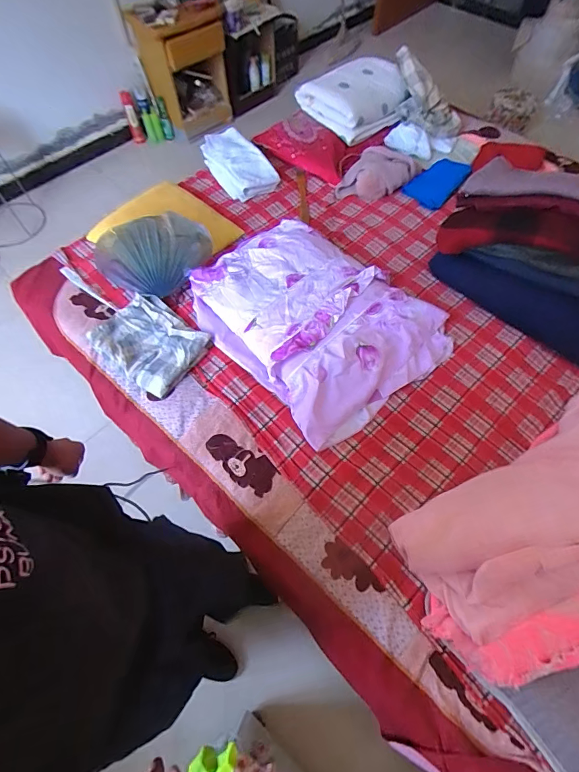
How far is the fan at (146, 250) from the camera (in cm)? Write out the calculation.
Edges: (93, 254), (213, 254)
Real size ≈ 39.2 cm
Size in the image = 213 − 93 = 120 px
Focal length ≈ 400 px
Distance from the camera = focal length × real size / size in the image = 400 × 39.2 / 120 = 130.7 cm
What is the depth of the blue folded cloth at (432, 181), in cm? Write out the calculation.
Edges: (419, 205), (461, 163)
Real size ≈ 23.7 cm
Size in the image = √((461 − 419)² + (205 − 163)²) = 59 px
Distance from the camera = focal length × real size / size in the image = 400 × 23.7 / 59 = 160.7 cm
